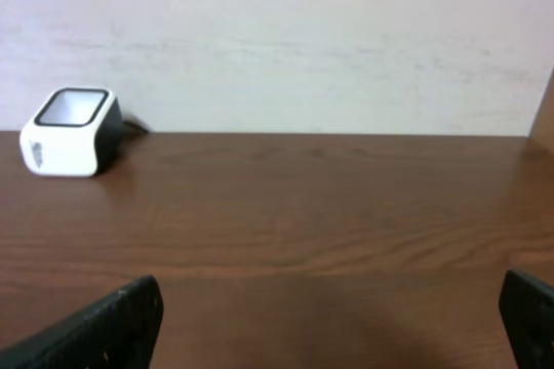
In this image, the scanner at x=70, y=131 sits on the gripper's left.
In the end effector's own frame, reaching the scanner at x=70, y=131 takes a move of 31.4 cm to the left, 3.9 cm down and 31.9 cm forward.
